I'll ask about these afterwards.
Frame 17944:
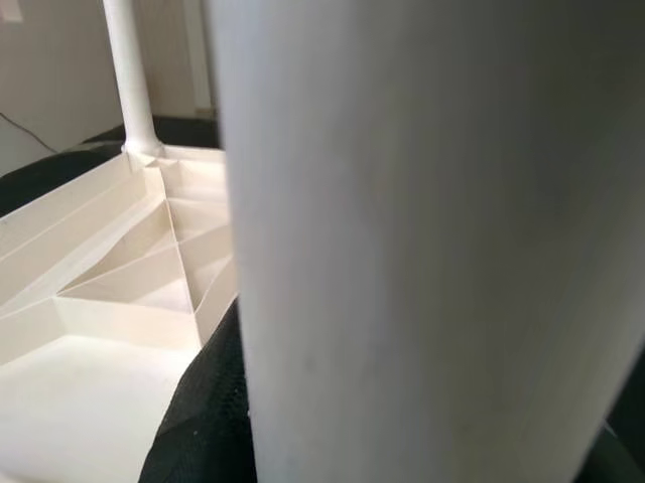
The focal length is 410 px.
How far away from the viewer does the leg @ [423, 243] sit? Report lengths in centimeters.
5 cm.
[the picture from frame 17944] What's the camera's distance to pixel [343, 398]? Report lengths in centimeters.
6 cm.
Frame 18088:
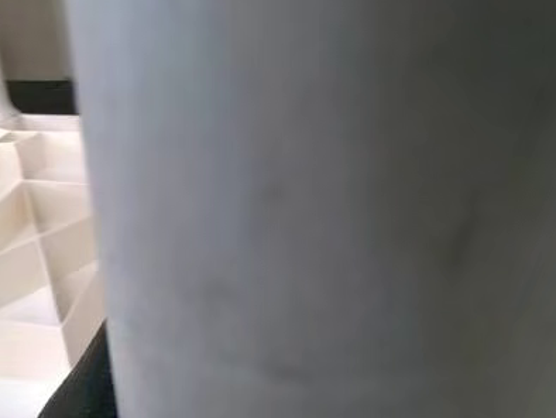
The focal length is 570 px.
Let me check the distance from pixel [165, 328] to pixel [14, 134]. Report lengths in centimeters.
50 cm.
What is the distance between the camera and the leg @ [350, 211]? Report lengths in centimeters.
5 cm.
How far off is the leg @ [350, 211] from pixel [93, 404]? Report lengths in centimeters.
4 cm.
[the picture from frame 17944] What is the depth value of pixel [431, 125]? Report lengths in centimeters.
5 cm.
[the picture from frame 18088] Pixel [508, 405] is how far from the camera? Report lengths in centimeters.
6 cm.
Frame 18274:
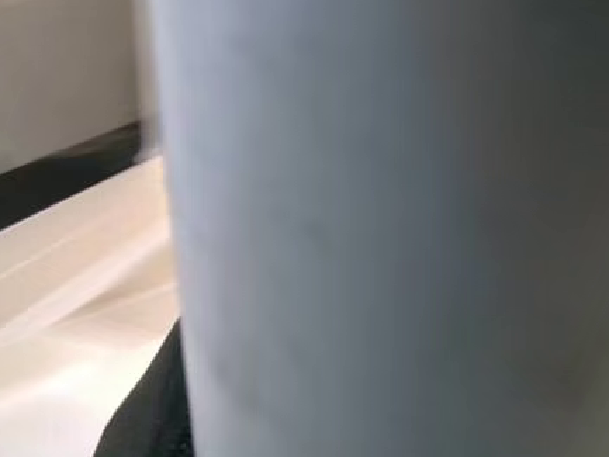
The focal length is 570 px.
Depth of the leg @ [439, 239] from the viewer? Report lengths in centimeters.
5 cm.
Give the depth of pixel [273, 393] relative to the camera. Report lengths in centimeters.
6 cm.
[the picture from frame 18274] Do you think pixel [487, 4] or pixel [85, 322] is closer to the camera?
Pixel [487, 4].
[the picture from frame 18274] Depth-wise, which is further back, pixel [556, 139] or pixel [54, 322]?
Pixel [54, 322].
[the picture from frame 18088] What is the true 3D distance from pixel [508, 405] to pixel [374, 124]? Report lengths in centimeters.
3 cm.
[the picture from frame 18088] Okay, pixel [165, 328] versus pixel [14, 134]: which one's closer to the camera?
Pixel [165, 328].
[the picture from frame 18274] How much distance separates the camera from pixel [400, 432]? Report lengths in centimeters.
6 cm.
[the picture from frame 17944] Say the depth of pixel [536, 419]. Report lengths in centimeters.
6 cm.
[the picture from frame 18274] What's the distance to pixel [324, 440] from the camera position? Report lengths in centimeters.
6 cm.
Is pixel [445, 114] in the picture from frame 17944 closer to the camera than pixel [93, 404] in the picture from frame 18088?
Yes.
